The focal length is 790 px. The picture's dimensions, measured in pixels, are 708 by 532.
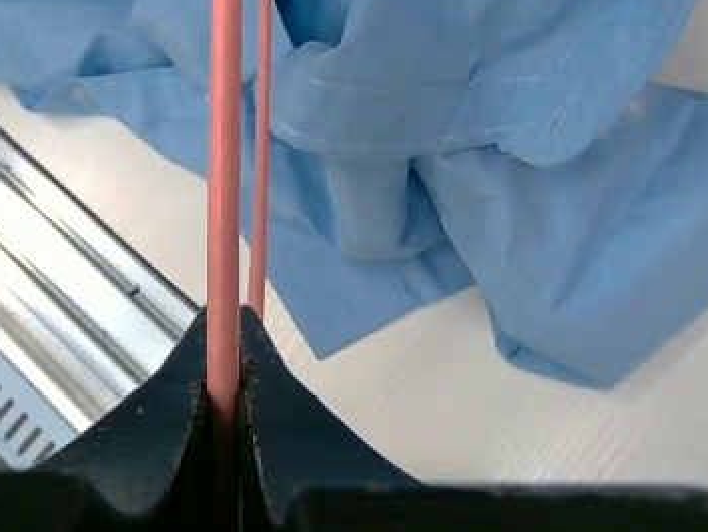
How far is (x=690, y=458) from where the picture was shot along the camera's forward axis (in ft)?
1.26

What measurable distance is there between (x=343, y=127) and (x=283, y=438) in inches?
7.41

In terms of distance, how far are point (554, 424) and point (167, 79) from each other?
256 millimetres

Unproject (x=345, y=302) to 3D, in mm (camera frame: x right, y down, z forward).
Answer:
(-5, 18, 404)

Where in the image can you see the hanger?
(221, 23)

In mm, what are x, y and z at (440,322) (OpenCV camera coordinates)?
(41, 27, 401)

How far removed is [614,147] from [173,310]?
0.23 meters

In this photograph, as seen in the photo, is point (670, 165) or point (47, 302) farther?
point (47, 302)

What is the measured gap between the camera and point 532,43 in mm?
275

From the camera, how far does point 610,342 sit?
0.36 metres

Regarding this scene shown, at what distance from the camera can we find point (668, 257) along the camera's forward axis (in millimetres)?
352

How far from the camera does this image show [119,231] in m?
0.42

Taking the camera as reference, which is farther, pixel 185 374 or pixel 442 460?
pixel 442 460

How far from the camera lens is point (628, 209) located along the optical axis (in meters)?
0.35

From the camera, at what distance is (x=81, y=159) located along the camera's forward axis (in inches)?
16.85

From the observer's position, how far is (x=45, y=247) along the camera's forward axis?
423 millimetres

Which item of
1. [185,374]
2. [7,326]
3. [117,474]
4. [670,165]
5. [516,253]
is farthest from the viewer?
[7,326]

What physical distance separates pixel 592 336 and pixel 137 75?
254mm
